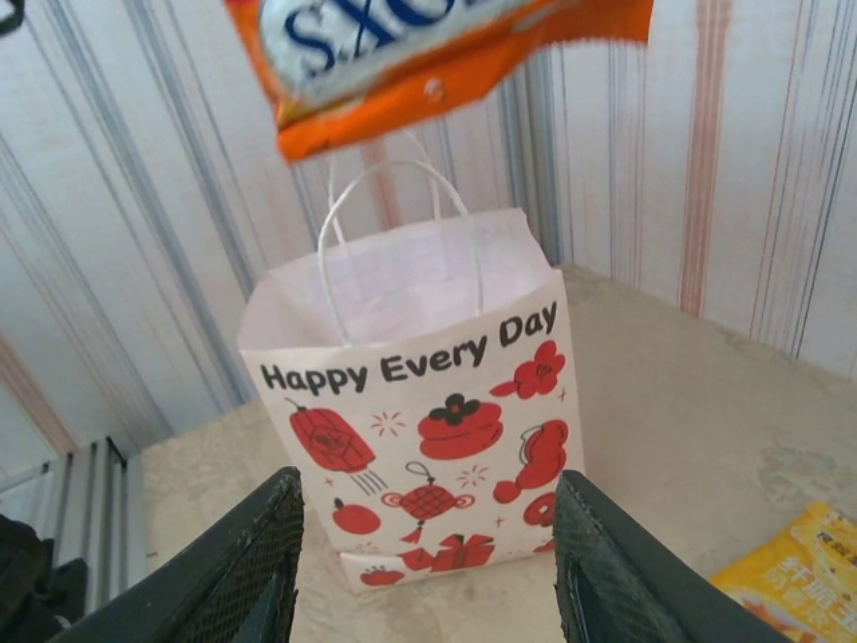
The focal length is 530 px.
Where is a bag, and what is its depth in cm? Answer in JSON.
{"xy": [406, 351], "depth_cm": 29.1}
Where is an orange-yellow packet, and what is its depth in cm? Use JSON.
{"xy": [796, 582], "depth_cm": 36.9}
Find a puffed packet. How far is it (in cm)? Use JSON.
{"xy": [352, 70], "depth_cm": 17.3}
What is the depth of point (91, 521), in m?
0.586
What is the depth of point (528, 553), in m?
0.434
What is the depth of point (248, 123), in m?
0.657
